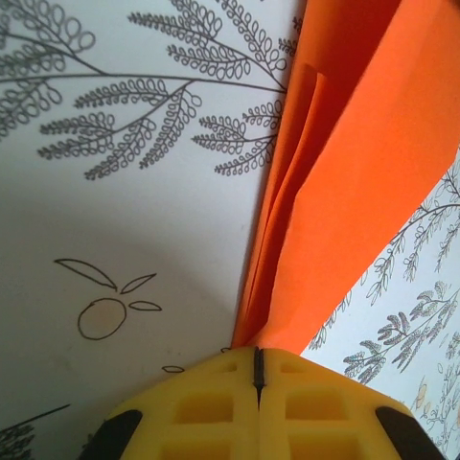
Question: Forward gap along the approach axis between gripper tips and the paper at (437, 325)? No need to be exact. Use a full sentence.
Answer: Looking down the gripper's axis, the fingertips are behind the paper at (437, 325) by 8cm.

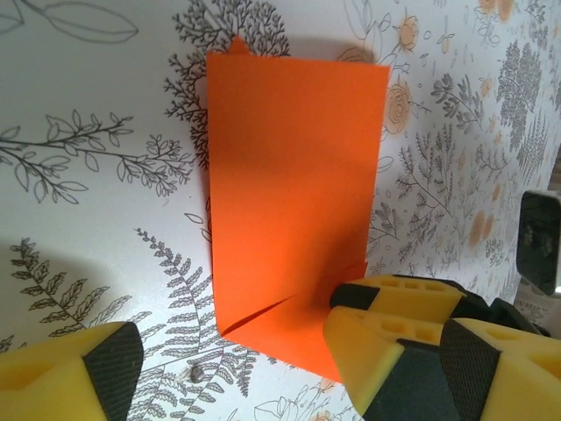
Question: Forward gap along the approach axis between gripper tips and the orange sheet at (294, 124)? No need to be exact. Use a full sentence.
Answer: Looking down the gripper's axis, the fingertips are behind the orange sheet at (294, 124) by 6cm.

